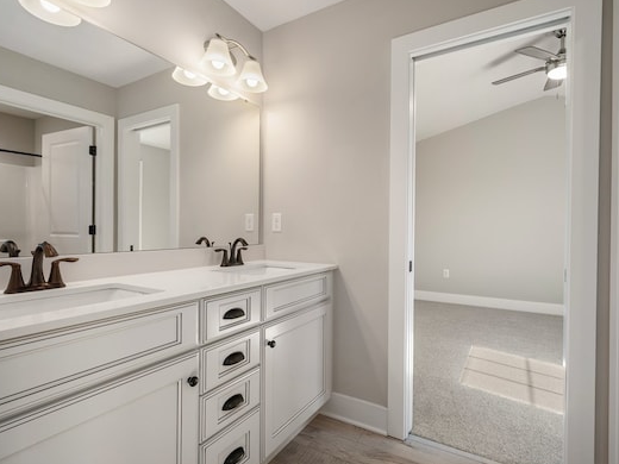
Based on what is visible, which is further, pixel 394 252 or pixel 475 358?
pixel 475 358

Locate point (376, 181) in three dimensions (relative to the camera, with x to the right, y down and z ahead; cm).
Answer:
(38, -28, 179)

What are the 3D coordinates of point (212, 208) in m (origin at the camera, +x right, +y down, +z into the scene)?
(-0.57, -0.14, 1.96)

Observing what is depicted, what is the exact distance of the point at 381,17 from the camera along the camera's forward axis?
1.77m

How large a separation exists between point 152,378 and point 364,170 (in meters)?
1.39

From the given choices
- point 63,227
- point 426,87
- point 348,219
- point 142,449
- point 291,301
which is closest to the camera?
point 142,449

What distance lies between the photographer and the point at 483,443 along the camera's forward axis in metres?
1.64

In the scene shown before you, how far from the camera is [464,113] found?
4184 millimetres

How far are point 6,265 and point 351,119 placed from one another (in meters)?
1.64

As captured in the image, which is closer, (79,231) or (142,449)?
(142,449)

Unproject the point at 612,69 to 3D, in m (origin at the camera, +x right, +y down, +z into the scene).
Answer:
(1.21, -0.65, 1.23)

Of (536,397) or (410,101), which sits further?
(536,397)

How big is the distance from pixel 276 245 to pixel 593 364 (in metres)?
1.70

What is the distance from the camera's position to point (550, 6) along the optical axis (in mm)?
1325

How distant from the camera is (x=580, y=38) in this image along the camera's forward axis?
1.26 m

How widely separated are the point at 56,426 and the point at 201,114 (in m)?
1.56

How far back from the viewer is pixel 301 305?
5.46ft

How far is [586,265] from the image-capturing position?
50.2 inches

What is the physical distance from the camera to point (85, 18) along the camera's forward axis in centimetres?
133

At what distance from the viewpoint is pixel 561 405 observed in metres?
1.96

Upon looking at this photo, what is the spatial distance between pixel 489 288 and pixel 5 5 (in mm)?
5090

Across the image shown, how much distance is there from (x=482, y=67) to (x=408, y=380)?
116 inches

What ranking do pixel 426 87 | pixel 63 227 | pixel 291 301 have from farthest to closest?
pixel 426 87
pixel 291 301
pixel 63 227
